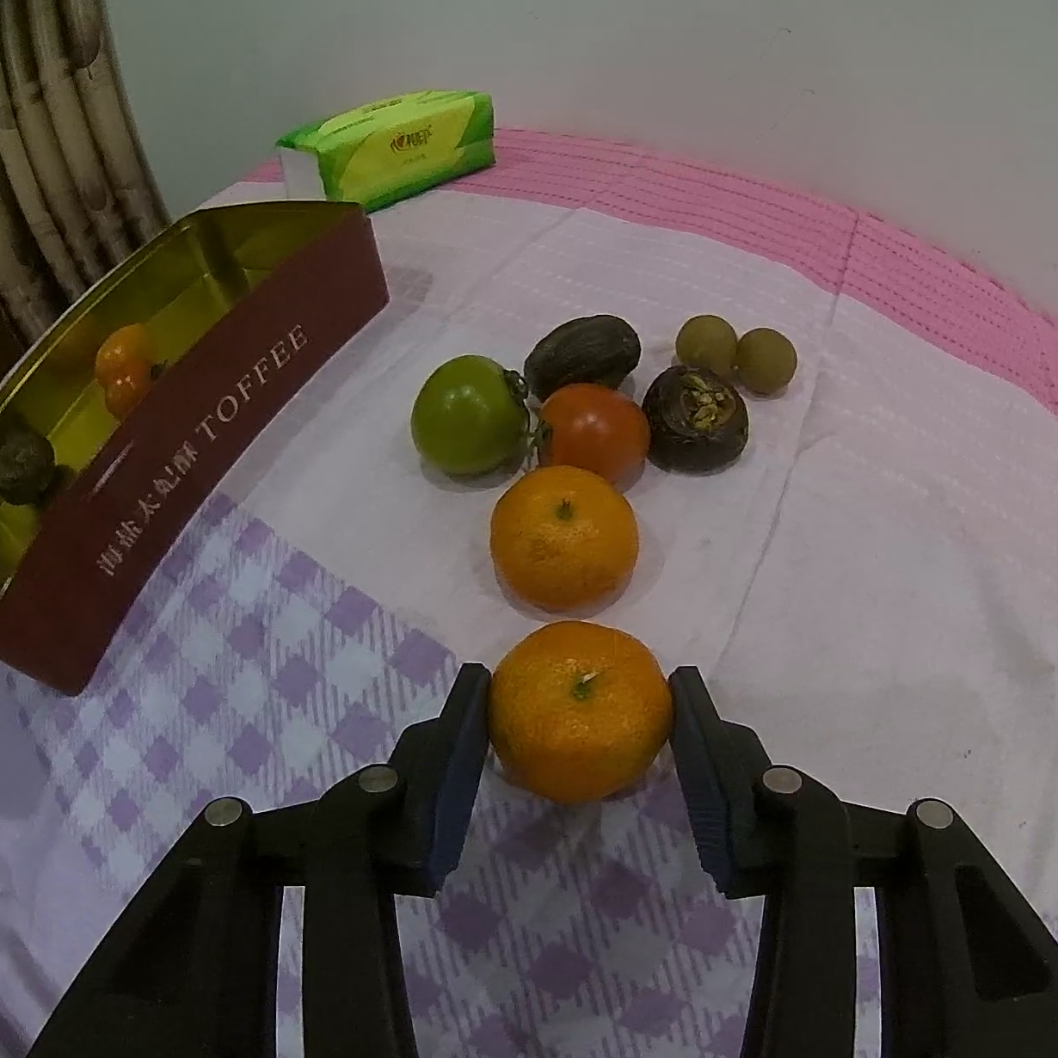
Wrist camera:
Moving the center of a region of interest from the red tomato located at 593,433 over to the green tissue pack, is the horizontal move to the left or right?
Left.

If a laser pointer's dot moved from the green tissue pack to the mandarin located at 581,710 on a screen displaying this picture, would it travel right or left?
Right.

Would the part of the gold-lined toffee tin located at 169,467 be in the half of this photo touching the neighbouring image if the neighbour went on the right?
No.

